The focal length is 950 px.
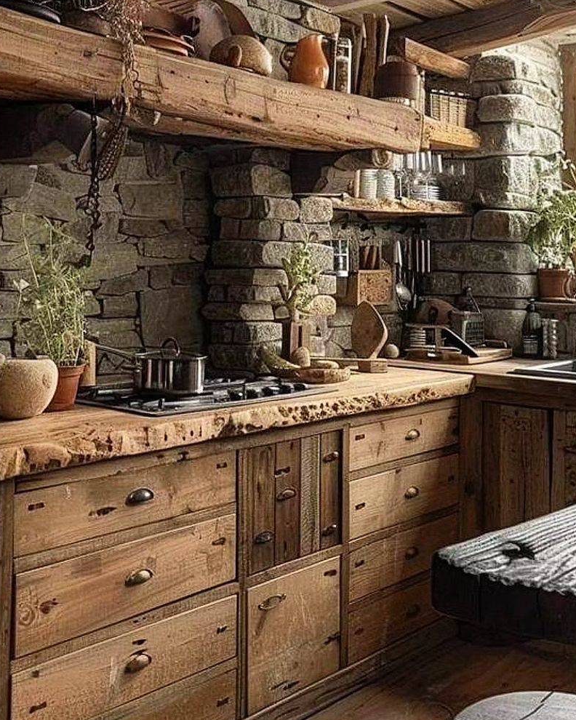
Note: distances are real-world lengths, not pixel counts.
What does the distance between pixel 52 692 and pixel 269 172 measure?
2056 millimetres

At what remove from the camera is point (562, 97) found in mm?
4719

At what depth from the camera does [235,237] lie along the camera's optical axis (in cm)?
367

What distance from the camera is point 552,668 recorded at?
3.48m

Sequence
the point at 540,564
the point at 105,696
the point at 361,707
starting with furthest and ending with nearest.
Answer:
1. the point at 361,707
2. the point at 105,696
3. the point at 540,564

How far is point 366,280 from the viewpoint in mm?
4291

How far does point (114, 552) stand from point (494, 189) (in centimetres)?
281

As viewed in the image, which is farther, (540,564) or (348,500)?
(348,500)

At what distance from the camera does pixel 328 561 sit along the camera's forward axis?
3146mm

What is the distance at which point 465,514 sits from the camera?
12.2 ft

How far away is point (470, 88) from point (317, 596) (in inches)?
105

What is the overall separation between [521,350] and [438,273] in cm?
58

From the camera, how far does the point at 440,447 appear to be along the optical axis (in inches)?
142

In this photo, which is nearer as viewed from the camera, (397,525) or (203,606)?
(203,606)

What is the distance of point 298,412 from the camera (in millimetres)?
2920

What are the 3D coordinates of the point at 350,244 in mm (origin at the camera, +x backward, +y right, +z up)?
(-4345, 284, 531)

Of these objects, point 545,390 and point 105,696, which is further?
point 545,390

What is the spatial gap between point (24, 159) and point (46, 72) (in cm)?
34

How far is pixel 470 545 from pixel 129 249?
2.30 m

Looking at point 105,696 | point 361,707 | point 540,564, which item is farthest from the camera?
point 361,707

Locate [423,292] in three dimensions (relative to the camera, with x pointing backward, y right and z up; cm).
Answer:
(-478, 68, 34)

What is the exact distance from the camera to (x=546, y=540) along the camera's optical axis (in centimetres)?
143

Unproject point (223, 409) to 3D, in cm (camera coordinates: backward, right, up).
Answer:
(-281, -19, -14)
